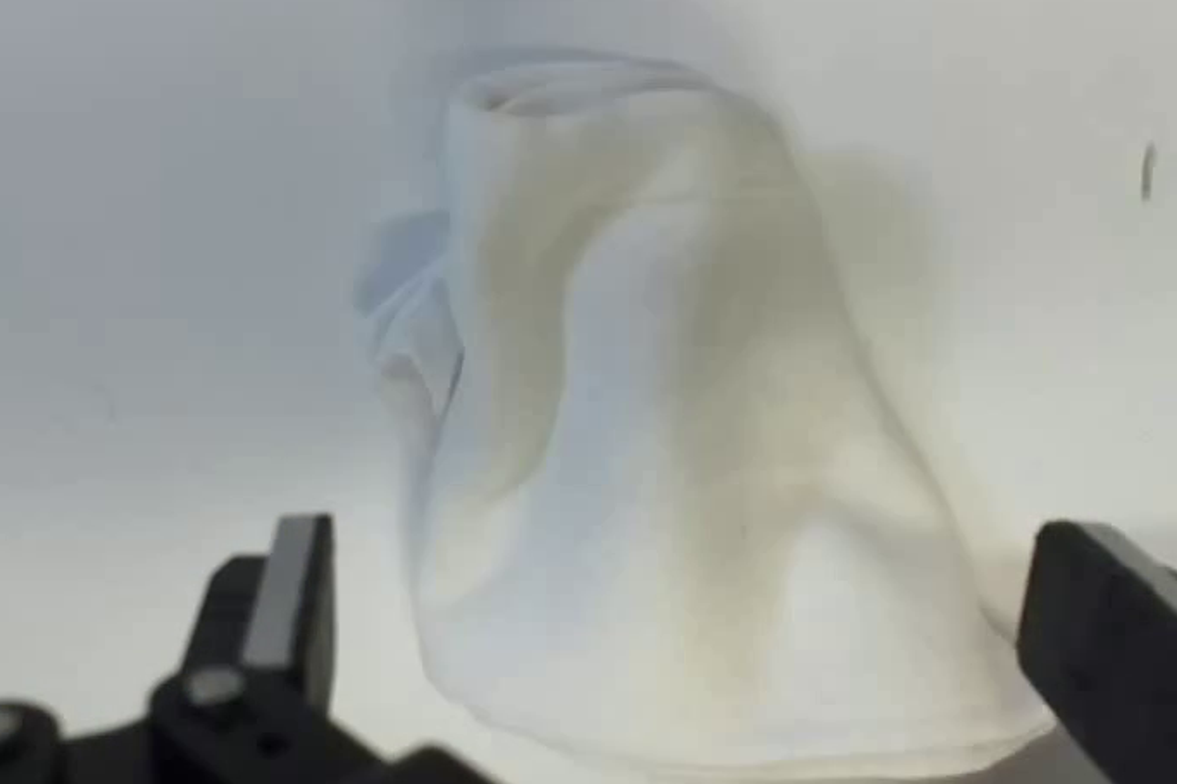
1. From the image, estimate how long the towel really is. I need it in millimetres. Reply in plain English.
Around 171 millimeters long.
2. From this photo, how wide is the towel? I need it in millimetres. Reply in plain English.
Something like 122 millimeters.
